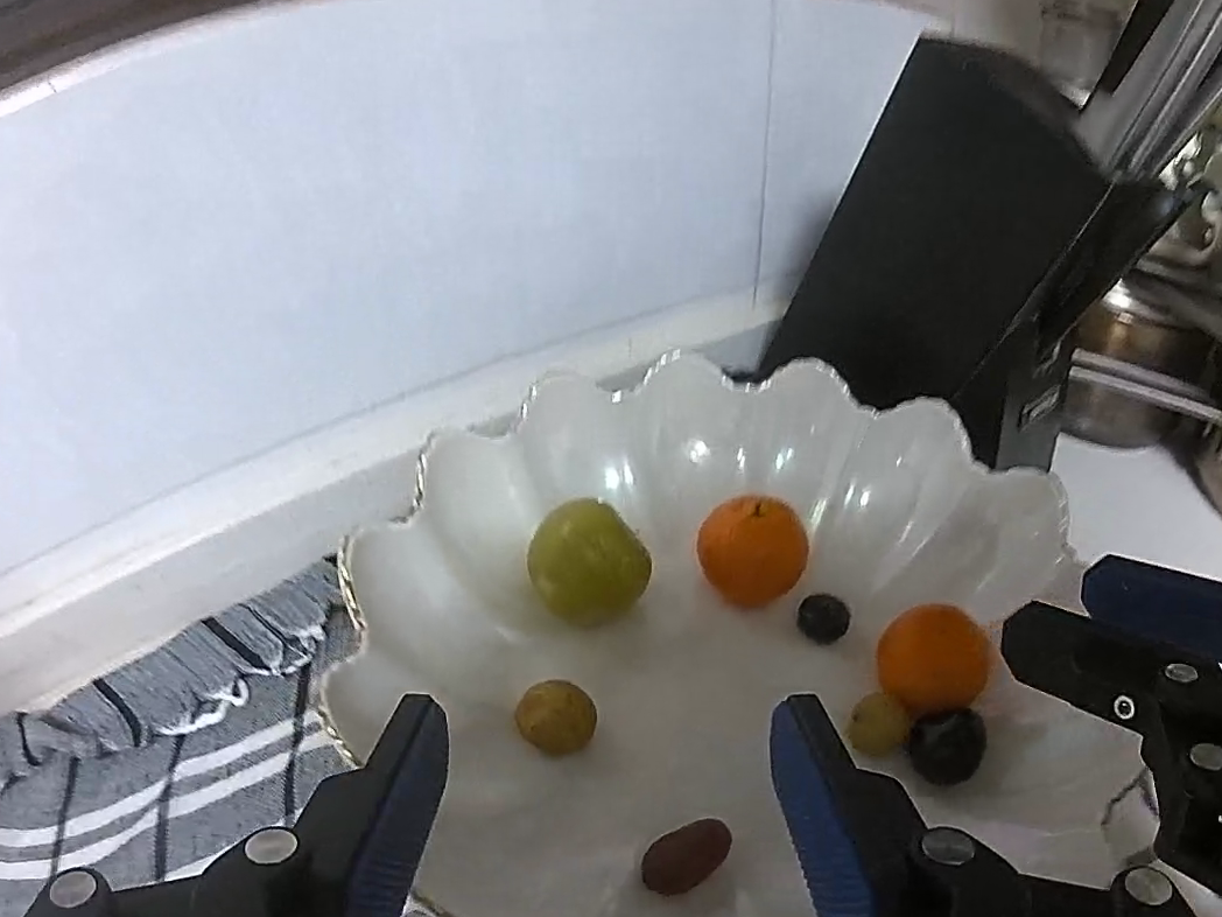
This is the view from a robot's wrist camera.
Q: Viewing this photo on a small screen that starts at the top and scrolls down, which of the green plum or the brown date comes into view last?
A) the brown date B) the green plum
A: A
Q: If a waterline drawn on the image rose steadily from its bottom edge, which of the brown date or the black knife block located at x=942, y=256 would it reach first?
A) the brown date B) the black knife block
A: A
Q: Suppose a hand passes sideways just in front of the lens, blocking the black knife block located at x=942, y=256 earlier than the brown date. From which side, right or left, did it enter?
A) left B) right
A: B
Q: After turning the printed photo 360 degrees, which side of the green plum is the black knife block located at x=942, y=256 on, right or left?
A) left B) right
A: B
